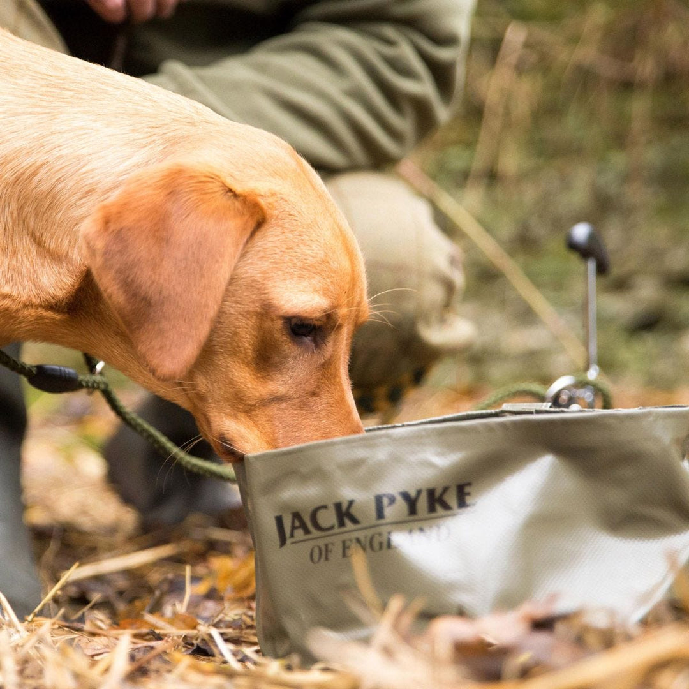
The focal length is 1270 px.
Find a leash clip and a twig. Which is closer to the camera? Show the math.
Leash clip: at (54, 379), depth ≈ 79.0 cm
Twig: at (494, 258), depth ≈ 147.8 cm
Comparison: 79.0 < 147.8
Answer: leash clip
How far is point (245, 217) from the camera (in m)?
0.72
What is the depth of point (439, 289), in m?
1.04
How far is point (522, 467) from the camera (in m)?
0.63
